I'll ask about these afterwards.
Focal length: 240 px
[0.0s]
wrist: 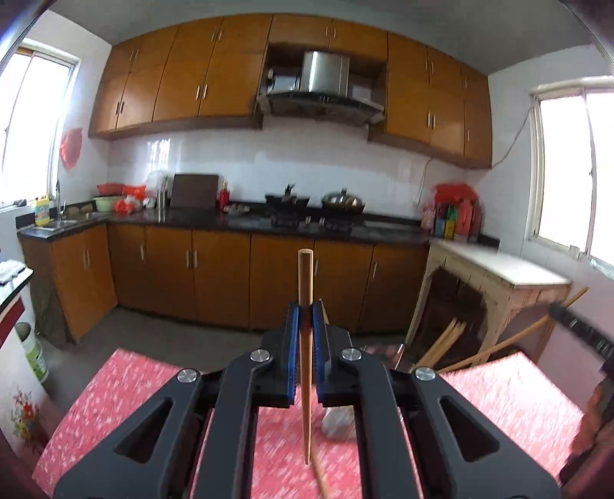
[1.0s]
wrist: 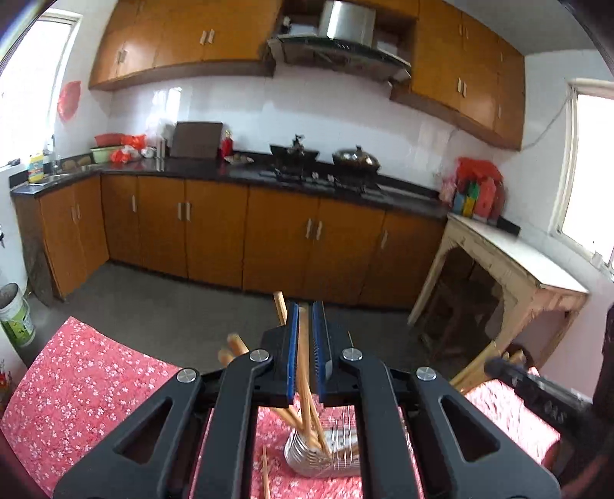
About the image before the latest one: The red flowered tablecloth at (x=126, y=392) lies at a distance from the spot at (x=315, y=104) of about 1.681 m.
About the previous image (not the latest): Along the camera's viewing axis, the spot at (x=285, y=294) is 1.481 m out.
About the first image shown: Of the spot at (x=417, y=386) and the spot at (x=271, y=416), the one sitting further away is the spot at (x=271, y=416).
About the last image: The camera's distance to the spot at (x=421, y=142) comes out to 1.574 m.
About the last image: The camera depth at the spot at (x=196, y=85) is 1.385 m.
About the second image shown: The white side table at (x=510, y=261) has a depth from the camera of 0.680 m.
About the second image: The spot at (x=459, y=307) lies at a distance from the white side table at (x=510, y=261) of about 0.402 m.
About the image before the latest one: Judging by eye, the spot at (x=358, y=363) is 0.073 m from the camera.
